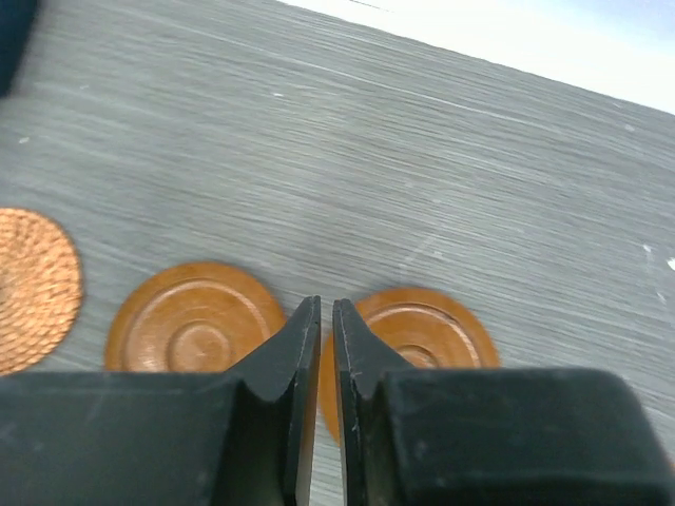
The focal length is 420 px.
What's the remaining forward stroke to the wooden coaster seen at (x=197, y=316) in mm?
approximately 49 millimetres
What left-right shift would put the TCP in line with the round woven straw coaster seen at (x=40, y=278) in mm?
left 177 millimetres
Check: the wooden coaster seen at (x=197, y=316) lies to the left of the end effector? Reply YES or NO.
YES
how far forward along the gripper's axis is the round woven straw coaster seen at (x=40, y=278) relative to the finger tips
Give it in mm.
approximately 70 millimetres
